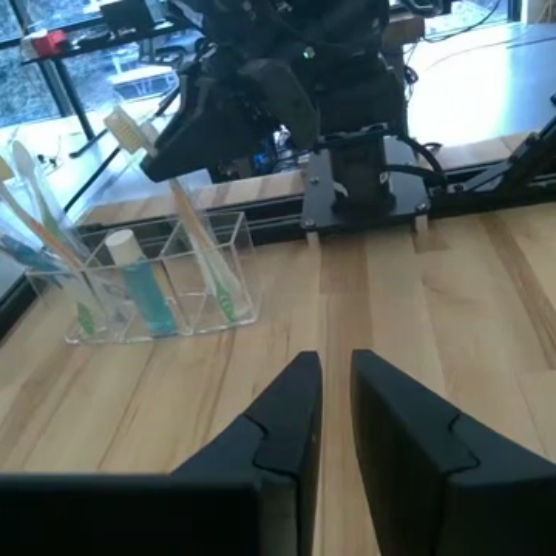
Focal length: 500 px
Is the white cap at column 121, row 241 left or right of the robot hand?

left

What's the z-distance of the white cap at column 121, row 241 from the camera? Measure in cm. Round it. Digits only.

38

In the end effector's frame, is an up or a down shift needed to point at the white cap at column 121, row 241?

down

